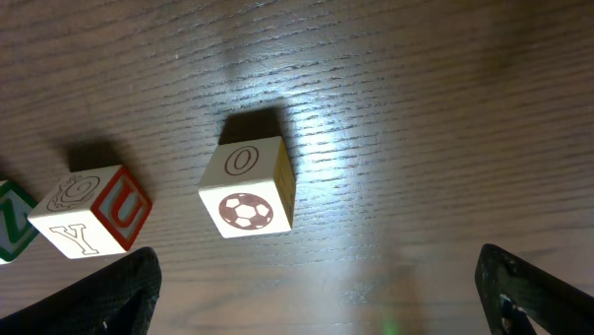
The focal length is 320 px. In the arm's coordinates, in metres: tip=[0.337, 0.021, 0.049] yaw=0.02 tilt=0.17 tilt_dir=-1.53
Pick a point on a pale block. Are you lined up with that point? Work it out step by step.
Pale block: pixel (18, 233)
Going straight down, the gripper lands at: (312, 157)
Error right in the image ≈ -0.146 m
Error up in the image ≈ -0.036 m
Image right, in the arm's axes = (cos(yaw), sin(yaw)) = (cos(0.02), sin(0.02)) = (1.000, 0.020)
Image up, in the arm's axes = (-sin(yaw), cos(yaw)) = (-0.020, 1.000)
Move = error right * image right + error up * image up = -0.146 * (1.000, 0.020) + (-0.036) * (-0.020, 1.000) = (-0.145, -0.039) m
Goal = tip + move = (0.337, 0.021) + (-0.145, -0.039) = (0.192, -0.018) m
Distance to move = sqrt((-0.145)^2 + (-0.039)^2) = 0.150 m
Lined up (within 0.02 m)? 0.150 >= 0.02, so no
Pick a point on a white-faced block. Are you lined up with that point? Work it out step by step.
White-faced block: pixel (248, 180)
Going straight down, the gripper lands at: (312, 157)
Error right in the image ≈ -0.024 m
Error up in the image ≈ 0.009 m (measured parallel to the ground, though from here the point appears below the landing spot)
Image right, in the arm's axes = (cos(yaw), sin(yaw)) = (cos(0.02), sin(0.02)) = (1.000, 0.020)
Image up, in the arm's axes = (-sin(yaw), cos(yaw)) = (-0.020, 1.000)
Move = error right * image right + error up * image up = -0.024 * (1.000, 0.020) + 0.009 * (-0.020, 1.000) = (-0.024, 0.009) m
Goal = tip + move = (0.337, 0.021) + (-0.024, 0.009) = (0.313, 0.030) m
Distance to move = sqrt((-0.024)^2 + 0.009^2) = 0.026 m
Lined up (within 0.02 m)? 0.026 >= 0.02, so no
